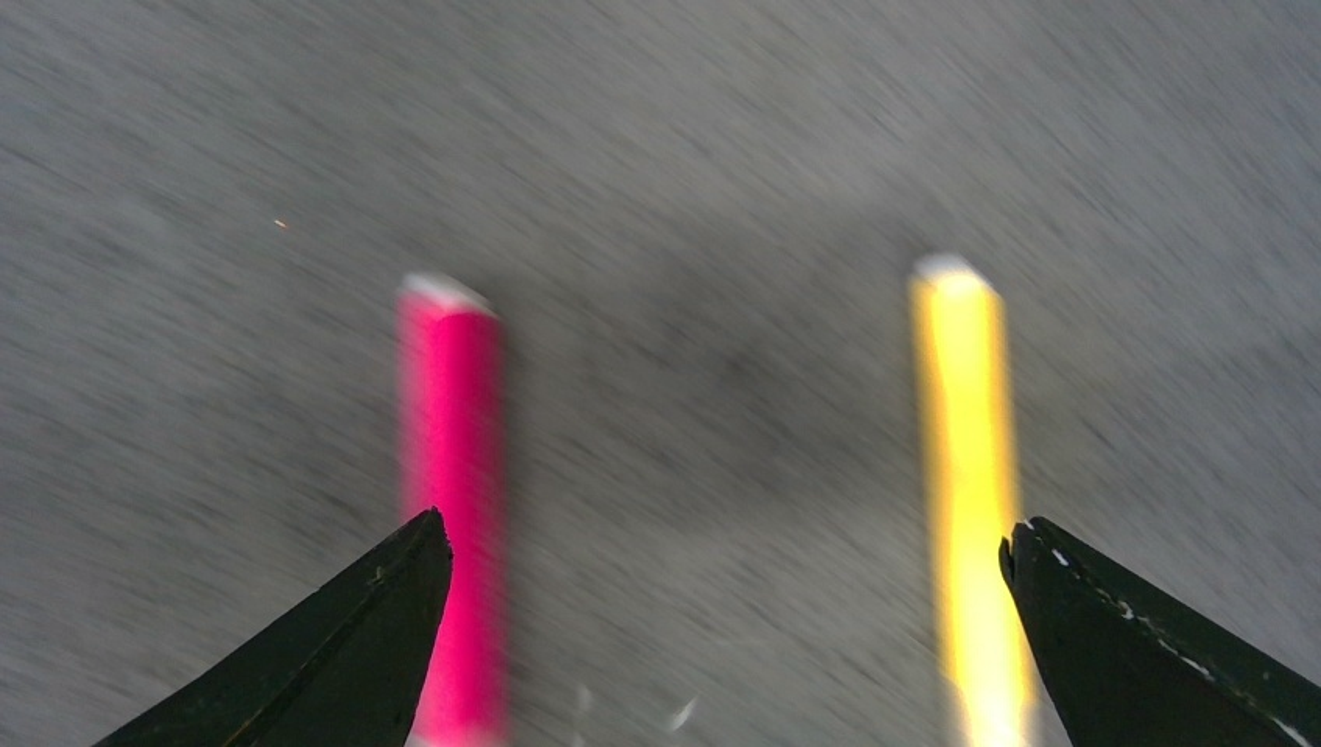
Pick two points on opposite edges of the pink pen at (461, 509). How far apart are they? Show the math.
Actual span ≈ 2.3 cm
Endpoints: (402, 511), (505, 509)
Span in the image = sqrt((505 - 402)^2 + (511 - 509)^2) = 103 px
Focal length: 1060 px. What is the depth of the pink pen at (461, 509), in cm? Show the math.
Distance = focal length * actual span / span in the image = 1060 * 2.3 / 103 = 23.7 cm
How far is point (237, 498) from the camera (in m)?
0.24
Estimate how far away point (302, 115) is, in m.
0.27
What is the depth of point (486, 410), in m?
0.25
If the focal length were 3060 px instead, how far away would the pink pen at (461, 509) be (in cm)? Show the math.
Distance = focal length * actual span / span in the image = 3060 * 2.3 / 103 = 68.3 cm
